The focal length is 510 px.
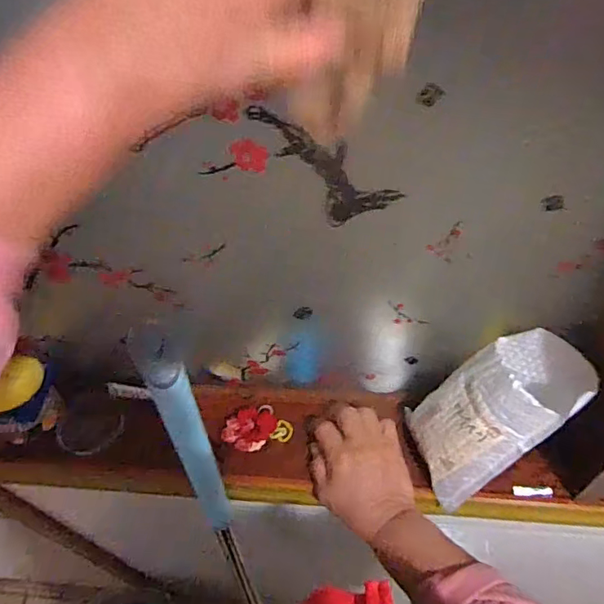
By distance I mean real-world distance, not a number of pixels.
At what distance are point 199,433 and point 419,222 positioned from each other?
1.052ft

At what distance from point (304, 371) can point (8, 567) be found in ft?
4.552

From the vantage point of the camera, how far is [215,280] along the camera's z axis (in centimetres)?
64.2

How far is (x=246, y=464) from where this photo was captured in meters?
0.604

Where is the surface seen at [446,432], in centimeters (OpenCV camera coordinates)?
(15.2, 13.8, 53.6)

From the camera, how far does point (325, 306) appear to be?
24.52 inches

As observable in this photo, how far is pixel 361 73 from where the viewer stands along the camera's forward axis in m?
0.311

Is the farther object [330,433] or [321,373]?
[321,373]

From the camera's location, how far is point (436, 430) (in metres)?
0.546

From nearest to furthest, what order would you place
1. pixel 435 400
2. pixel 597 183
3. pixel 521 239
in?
pixel 597 183 < pixel 521 239 < pixel 435 400

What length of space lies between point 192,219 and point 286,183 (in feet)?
0.415

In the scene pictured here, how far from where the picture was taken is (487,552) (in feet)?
4.499

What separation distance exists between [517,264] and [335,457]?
28.1cm

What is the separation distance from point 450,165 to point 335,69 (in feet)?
0.809

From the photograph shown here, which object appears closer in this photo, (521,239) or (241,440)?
(521,239)

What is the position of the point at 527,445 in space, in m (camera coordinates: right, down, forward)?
(0.219, 0.139, 0.493)

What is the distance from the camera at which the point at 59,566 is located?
1.494 meters

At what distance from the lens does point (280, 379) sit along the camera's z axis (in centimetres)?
63.1

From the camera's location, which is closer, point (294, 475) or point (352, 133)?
point (352, 133)

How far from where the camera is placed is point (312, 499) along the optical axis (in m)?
0.584

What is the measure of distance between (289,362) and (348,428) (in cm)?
11.4

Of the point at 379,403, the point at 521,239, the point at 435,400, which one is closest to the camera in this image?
the point at 521,239

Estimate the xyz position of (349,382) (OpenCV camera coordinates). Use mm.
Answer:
(59, 100, 630)
